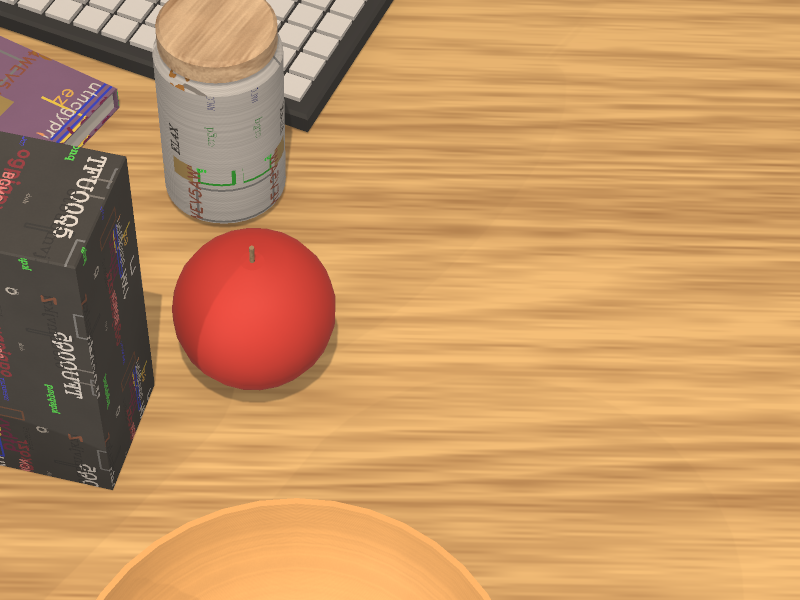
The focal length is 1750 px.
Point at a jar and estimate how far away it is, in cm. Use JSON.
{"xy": [220, 107], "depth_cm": 89.0}
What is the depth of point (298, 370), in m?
0.869
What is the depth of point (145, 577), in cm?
78.6
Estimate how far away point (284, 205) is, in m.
0.979
